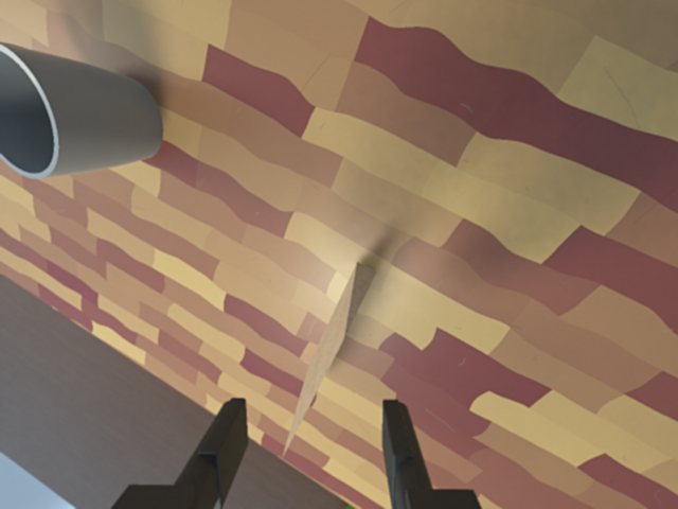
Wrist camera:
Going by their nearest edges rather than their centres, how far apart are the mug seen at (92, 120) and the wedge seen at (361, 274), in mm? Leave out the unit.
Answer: 184
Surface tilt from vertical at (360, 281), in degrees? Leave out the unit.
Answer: 0
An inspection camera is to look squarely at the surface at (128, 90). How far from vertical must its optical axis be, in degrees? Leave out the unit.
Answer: 83
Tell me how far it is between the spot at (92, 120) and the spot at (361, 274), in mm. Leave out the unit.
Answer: 197
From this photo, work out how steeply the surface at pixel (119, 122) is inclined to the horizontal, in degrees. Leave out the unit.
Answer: 86
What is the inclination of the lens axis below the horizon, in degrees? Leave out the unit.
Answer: 61
